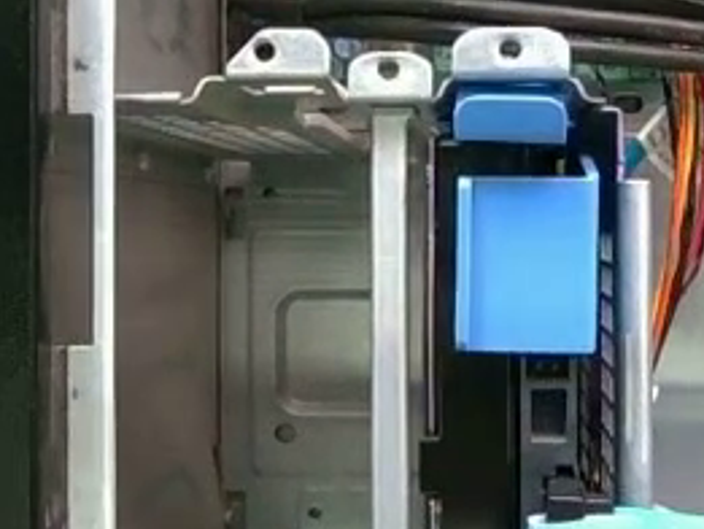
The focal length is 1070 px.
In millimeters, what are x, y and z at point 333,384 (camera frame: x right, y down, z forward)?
(-5, 35, 317)

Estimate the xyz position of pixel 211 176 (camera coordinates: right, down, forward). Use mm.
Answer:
(-38, -25, 307)

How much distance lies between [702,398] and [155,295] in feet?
0.523

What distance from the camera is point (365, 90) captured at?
0.157m

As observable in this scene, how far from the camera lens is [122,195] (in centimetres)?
23.1

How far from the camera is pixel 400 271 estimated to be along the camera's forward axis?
0.162 meters

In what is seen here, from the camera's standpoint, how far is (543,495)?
16.3 cm

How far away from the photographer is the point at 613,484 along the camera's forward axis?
0.165 metres

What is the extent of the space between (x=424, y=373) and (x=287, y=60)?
0.170 ft

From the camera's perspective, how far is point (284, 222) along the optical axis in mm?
317

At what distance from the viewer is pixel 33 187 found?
5.84 inches

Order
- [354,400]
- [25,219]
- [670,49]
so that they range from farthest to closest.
[354,400] > [670,49] > [25,219]

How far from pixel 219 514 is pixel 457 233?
6.86 inches

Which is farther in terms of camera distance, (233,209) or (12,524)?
(233,209)

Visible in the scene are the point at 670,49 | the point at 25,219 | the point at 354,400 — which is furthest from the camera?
the point at 354,400

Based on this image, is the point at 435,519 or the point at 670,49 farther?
the point at 670,49

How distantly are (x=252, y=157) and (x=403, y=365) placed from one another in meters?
0.161

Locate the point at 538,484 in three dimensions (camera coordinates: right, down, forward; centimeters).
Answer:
(2.9, 3.4, 16.3)

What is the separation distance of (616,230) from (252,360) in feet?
0.567

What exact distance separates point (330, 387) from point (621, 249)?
0.543ft

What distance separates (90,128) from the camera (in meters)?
0.154

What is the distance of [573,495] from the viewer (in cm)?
16.2
